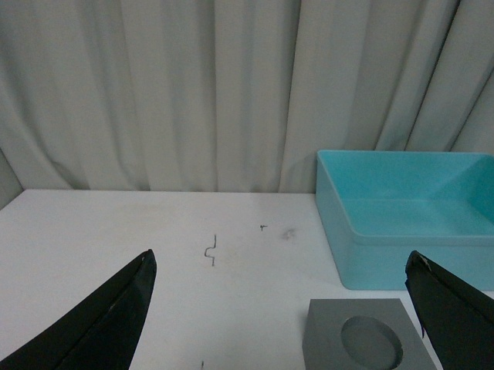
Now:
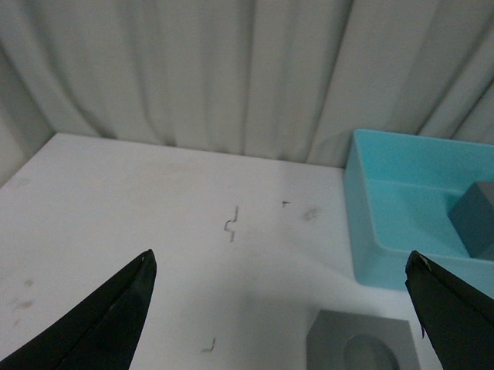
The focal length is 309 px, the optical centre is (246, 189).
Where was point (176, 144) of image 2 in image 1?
[150, 188]
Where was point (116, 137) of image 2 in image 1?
[89, 187]
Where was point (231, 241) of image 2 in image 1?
[213, 266]
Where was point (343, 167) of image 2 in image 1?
[314, 192]
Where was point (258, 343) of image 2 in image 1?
[252, 359]
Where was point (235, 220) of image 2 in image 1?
[214, 247]
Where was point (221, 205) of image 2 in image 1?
[199, 235]
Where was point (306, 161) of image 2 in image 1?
[278, 190]
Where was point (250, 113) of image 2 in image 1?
[219, 146]
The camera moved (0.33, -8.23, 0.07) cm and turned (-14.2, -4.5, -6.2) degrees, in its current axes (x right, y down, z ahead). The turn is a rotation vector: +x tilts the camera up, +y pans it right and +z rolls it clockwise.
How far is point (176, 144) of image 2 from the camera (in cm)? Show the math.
In image 1: (150, 188)
Lens distortion: small
Without the rotation = (150, 188) rotated by (14.2, 4.5, 6.2) degrees = (178, 101)
Parallax in y = 101 − 144 = -43 px
Pixels from centre = 101 − 189 = -88 px
Depth = (focal length × move down − pixels from centre × move ahead) / parallax = (309 × (-8.23) − (-88) × 0.07) / (-43) = (-2543.07 − (-6.16)) / (-43) = -2536.91 / (-43) = 59.0 cm
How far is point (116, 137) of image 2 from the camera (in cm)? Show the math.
In image 1: (89, 187)
Lens distortion: small
Without the rotation = (89, 187) rotated by (14.2, 4.5, 6.2) degrees = (118, 94)
Parallax in y = 94 − 137 = -43 px
Pixels from centre = 94 − 189 = -95 px
Depth = (focal length × move down − pixels from centre × move ahead) / parallax = (309 × (-8.23) − (-95) × 0.07) / (-43) = (-2543.07 − (-6.65)) / (-43) = -2536.42 / (-43) = 59.0 cm
